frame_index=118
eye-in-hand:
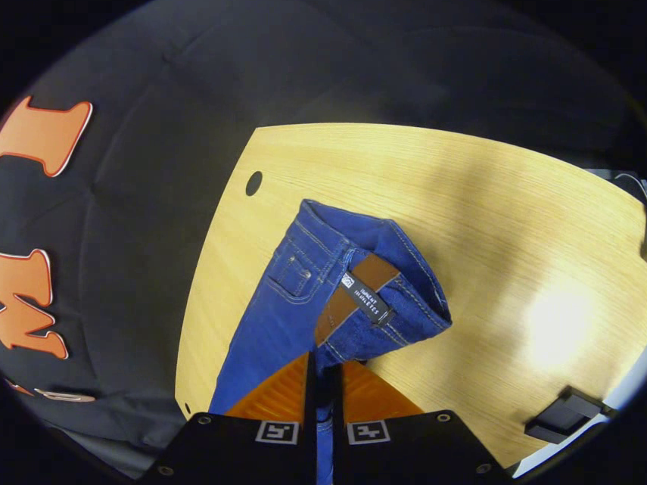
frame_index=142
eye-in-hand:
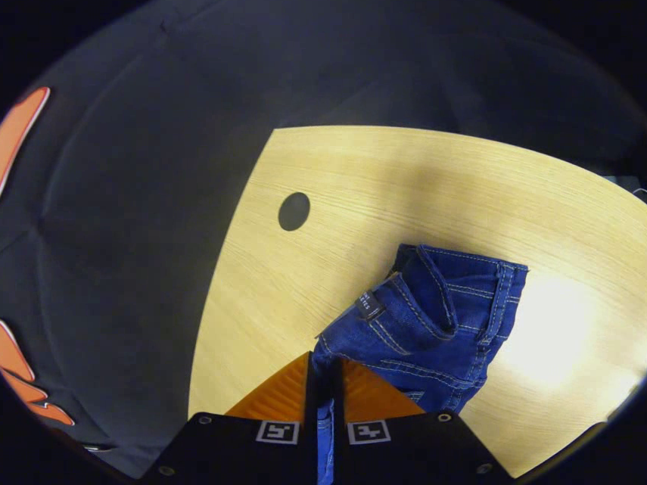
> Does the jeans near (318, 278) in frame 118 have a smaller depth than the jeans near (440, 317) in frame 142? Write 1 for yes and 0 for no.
0
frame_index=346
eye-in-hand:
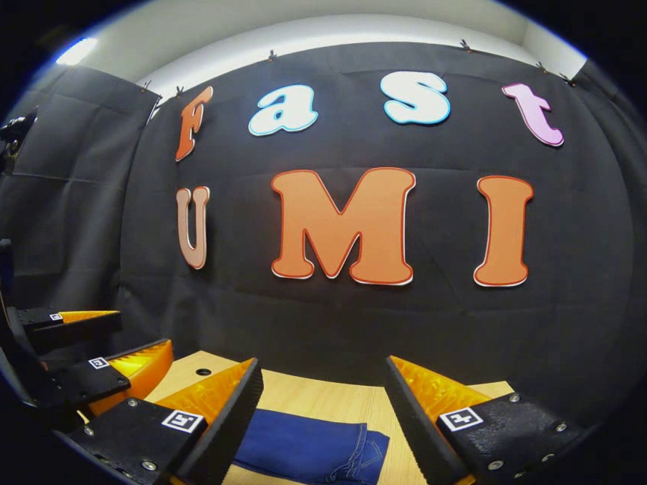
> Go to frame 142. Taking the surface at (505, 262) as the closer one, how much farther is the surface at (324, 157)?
0.161 meters.
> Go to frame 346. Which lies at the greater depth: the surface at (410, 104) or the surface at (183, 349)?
The surface at (183, 349).
